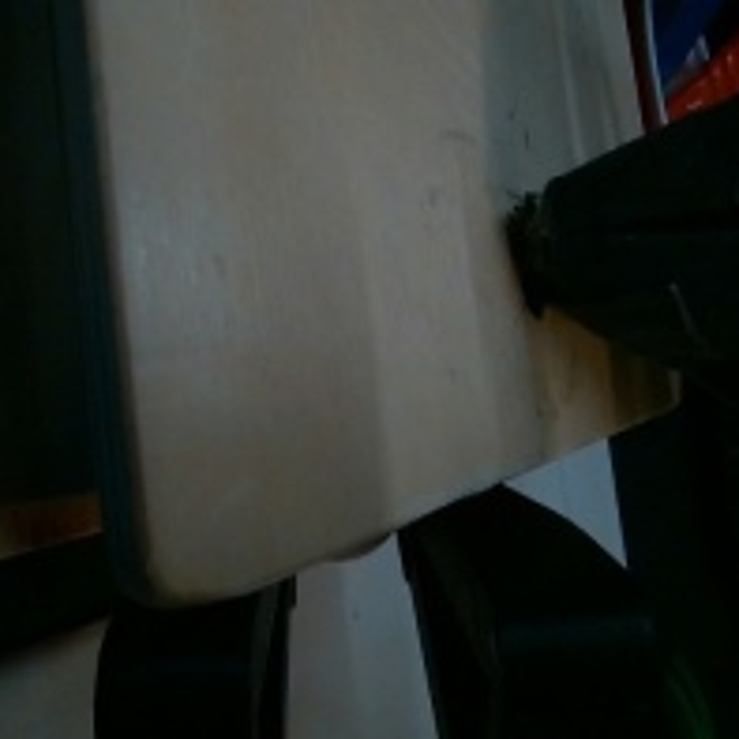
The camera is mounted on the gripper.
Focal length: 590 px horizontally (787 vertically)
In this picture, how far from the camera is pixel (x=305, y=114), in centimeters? 7.9 centimeters
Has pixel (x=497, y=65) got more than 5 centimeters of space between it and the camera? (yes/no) yes
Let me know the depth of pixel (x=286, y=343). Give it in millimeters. 72 millimeters
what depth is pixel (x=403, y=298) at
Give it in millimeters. 89 millimeters
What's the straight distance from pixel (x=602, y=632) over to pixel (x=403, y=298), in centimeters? 4.3 centimeters
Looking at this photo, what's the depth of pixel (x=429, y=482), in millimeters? 89 millimeters
